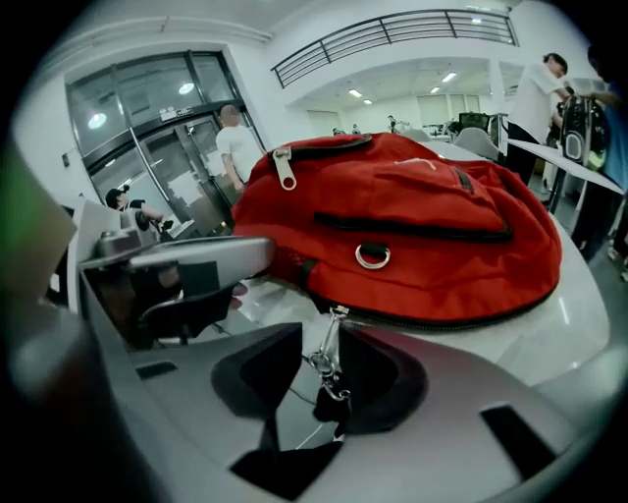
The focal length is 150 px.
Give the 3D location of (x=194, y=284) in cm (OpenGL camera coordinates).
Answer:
(-7.3, -2.0, -7.2)

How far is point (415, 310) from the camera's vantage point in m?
0.093

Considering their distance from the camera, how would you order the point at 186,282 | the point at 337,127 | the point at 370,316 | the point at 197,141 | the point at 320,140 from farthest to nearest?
the point at 337,127, the point at 197,141, the point at 320,140, the point at 370,316, the point at 186,282

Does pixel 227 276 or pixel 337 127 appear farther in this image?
pixel 337 127

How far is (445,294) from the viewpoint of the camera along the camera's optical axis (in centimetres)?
9.3

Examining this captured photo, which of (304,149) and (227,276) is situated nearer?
(227,276)

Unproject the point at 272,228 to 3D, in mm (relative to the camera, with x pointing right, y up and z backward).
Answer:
(-55, 27, -171)

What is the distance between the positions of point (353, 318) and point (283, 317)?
7.6 cm

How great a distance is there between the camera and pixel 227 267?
0.287 ft

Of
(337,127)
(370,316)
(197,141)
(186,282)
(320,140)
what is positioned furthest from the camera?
(337,127)

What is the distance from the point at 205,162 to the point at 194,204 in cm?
85.3

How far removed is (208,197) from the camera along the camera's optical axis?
7.749 feet

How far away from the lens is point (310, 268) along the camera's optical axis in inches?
5.60

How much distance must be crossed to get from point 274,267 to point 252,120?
438.9 cm

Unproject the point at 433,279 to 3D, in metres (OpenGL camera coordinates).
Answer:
(0.098, -0.025, -0.108)

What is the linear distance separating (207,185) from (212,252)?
3274 millimetres

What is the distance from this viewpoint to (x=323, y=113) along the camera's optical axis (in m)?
4.322

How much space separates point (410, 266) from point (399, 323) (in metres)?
0.052

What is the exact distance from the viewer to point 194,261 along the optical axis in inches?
2.82

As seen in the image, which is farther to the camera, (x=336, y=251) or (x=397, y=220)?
(x=336, y=251)

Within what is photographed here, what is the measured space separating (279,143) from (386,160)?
13.487ft

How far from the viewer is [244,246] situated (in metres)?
0.098

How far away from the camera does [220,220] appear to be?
8.624ft
